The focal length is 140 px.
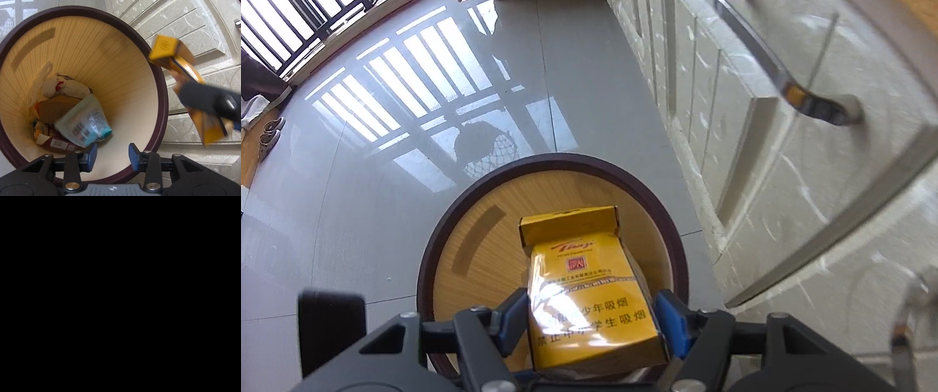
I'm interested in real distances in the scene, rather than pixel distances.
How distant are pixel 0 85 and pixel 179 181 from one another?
0.17 metres

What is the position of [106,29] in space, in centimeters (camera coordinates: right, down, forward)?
(-2.1, -11.5, 20.5)

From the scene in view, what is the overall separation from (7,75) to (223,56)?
12.45 inches

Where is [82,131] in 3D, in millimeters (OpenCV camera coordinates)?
(-76, 66, 262)

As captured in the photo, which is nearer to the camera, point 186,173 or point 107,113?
point 186,173

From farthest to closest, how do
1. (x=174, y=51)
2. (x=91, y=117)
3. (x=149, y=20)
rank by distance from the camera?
(x=149, y=20)
(x=91, y=117)
(x=174, y=51)

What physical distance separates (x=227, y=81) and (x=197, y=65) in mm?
67

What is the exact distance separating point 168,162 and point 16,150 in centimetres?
13.3

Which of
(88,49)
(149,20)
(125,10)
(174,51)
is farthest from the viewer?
(125,10)

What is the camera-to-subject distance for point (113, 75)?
28.2 cm

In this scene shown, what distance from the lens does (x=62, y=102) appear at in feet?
0.93

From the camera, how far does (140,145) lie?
194 mm

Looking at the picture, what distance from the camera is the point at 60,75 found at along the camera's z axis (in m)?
0.30

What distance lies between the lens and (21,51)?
13.7cm

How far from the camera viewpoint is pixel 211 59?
199 millimetres

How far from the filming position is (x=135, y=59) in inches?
9.20

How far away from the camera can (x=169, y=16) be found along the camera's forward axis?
264mm

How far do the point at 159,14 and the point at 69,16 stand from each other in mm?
229

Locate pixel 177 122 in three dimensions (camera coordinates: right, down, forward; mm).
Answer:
(120, 48, 265)

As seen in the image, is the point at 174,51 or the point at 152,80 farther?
the point at 152,80

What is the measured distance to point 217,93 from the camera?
0.06 m

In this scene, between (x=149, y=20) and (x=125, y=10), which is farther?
(x=125, y=10)

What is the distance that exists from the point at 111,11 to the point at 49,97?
423 millimetres
